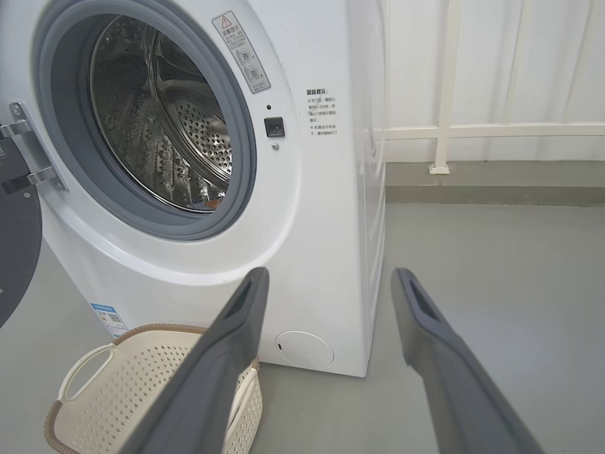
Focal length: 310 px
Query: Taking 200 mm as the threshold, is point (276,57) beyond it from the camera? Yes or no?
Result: yes
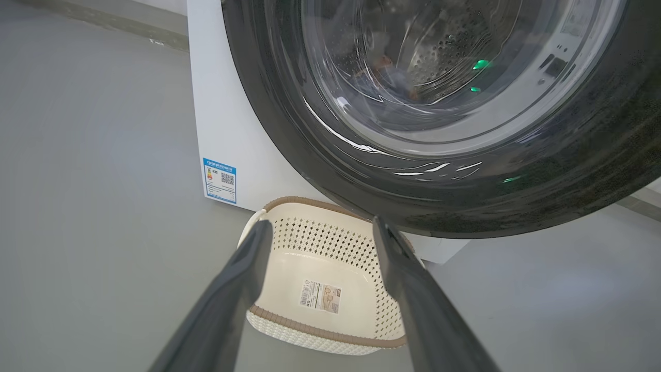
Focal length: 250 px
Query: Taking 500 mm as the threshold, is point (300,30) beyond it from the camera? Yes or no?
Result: no
